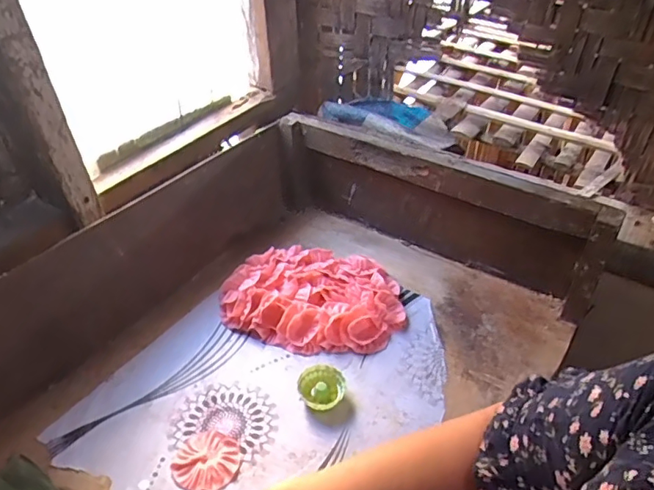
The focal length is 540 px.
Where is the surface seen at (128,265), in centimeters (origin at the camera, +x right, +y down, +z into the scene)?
(-27.6, 2.8, 74.3)

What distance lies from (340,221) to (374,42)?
328mm

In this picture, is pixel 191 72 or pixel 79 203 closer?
pixel 79 203

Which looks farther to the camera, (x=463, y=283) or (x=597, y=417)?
(x=463, y=283)

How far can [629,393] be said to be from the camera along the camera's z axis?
0.274m

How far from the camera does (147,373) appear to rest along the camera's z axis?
0.730 metres

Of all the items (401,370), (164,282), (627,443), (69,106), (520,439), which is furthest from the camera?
(69,106)

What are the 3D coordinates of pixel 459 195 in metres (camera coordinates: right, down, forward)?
(0.195, -0.073, 0.790)

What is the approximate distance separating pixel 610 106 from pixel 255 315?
59.3cm

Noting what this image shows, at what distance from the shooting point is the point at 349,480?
370mm

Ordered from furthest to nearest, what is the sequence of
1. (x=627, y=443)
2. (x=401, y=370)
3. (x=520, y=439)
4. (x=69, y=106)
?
(x=69, y=106) → (x=401, y=370) → (x=520, y=439) → (x=627, y=443)

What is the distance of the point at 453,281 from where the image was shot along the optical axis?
0.861 metres

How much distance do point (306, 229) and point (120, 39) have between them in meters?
0.595

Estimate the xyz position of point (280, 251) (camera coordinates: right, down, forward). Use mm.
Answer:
(-74, 11, 862)

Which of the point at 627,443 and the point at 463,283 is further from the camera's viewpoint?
the point at 463,283

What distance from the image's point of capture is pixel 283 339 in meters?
0.762

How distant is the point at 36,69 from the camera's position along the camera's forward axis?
62.8cm

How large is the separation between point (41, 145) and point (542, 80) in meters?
0.714

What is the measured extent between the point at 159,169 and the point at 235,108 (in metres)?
0.196

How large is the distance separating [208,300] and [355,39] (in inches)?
21.15

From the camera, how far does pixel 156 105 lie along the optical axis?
120.8 centimetres

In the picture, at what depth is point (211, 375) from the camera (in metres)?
0.728

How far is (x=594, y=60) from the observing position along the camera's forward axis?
753 millimetres
